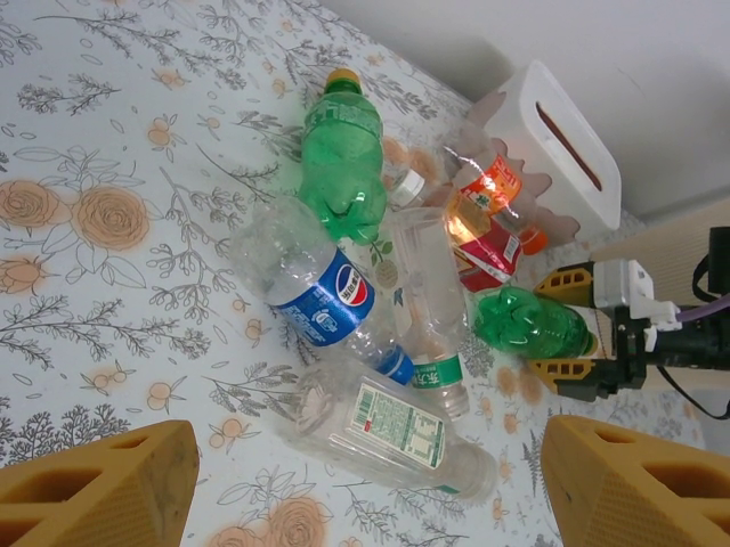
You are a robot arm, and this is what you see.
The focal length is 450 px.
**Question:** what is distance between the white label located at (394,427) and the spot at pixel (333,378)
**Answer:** 4.7 cm

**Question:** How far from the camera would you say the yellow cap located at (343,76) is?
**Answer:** 37.1 cm

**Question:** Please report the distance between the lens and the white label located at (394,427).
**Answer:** 26.9 cm

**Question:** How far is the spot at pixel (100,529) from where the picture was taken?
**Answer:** 6.2 cm

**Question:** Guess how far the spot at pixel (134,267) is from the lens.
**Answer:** 26.0 cm

